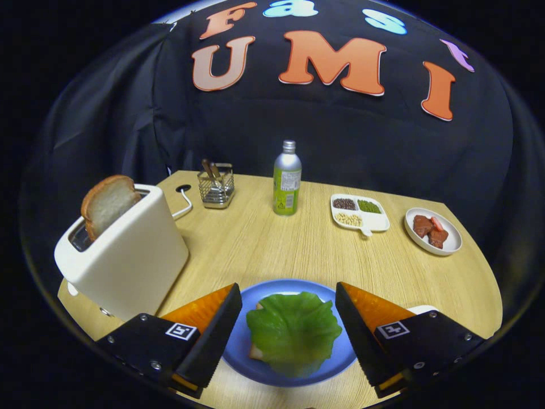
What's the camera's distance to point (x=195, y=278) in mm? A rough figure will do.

286

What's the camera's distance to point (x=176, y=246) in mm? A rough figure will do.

267

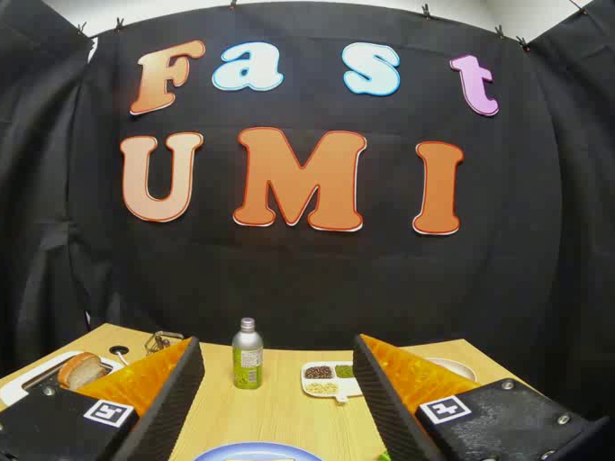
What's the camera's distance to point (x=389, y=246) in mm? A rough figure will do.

812

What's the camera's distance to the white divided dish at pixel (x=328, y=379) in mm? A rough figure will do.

595

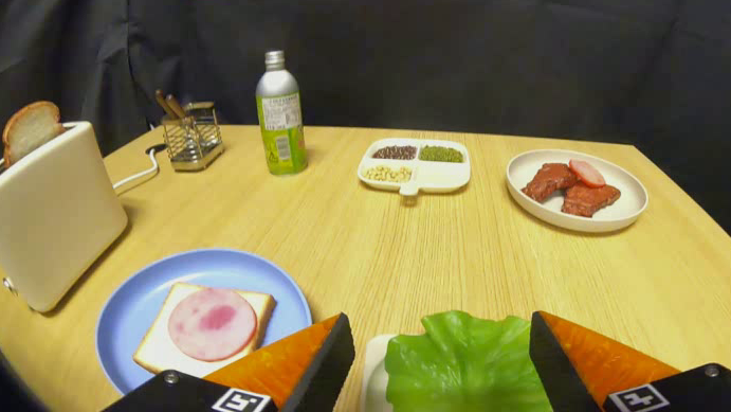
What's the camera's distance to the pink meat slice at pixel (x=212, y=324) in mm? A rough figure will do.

239

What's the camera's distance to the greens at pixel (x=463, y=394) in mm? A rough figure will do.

191

